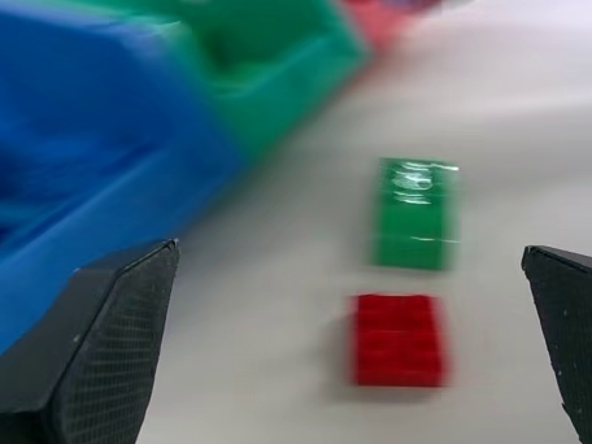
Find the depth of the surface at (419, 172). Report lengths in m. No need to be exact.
approx. 0.23 m
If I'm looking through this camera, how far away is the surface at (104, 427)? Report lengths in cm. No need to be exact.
approx. 7 cm
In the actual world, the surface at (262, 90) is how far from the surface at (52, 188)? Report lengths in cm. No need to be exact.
approx. 11 cm
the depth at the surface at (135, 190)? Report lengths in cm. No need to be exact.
approx. 19 cm
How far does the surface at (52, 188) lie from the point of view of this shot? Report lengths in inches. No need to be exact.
approx. 10 in
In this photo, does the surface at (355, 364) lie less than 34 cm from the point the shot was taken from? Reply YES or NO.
YES
